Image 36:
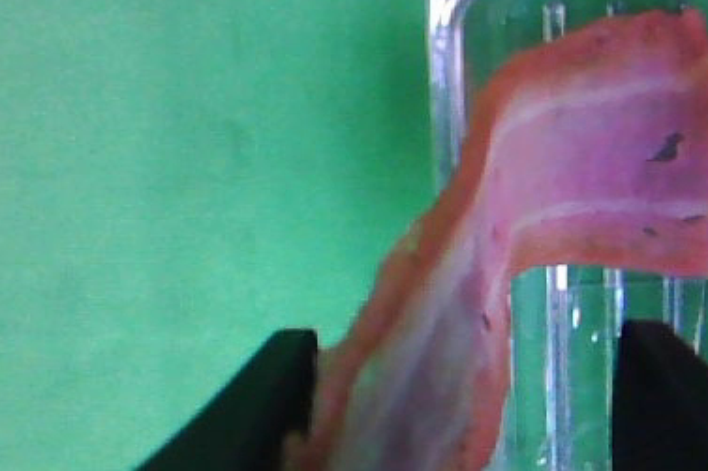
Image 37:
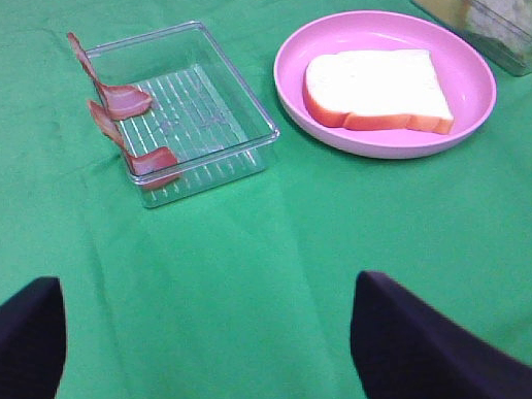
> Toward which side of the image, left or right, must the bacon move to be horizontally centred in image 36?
left
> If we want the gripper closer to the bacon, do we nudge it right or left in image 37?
left
